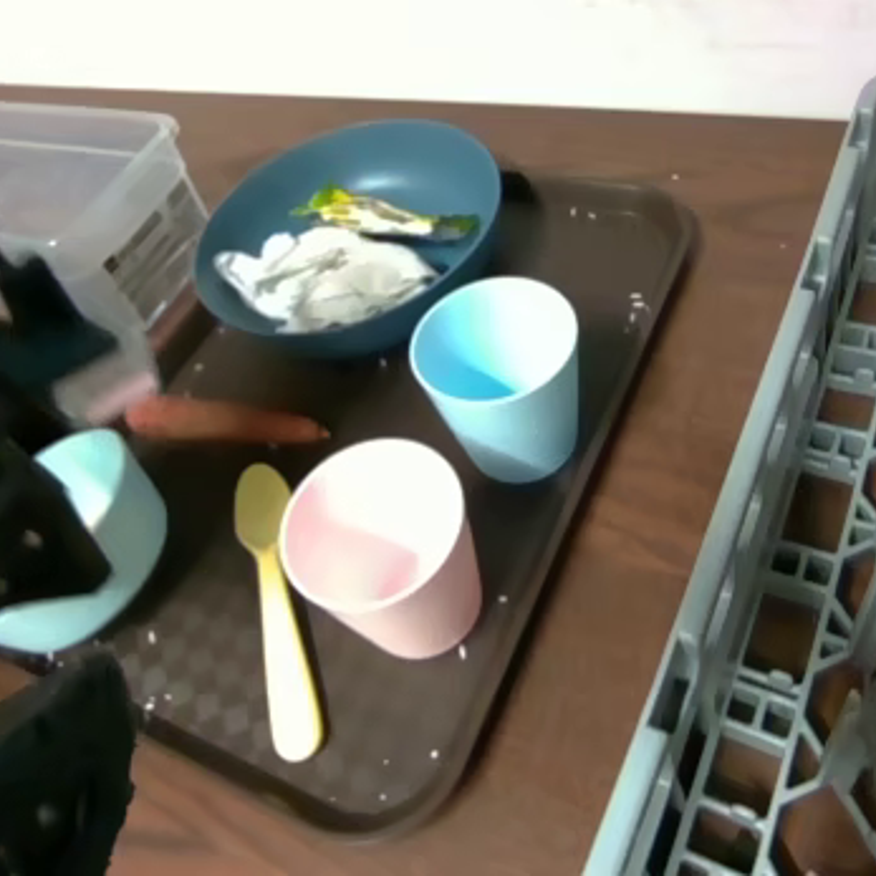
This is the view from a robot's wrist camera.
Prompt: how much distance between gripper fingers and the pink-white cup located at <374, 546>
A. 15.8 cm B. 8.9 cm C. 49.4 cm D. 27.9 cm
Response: D

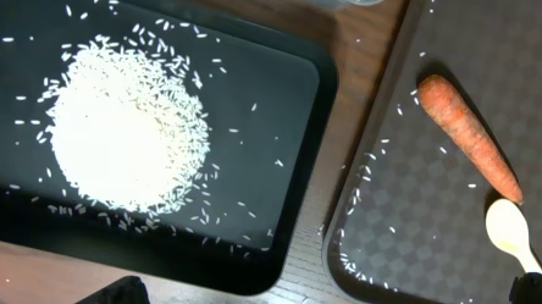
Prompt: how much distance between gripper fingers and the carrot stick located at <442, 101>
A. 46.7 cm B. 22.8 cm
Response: B

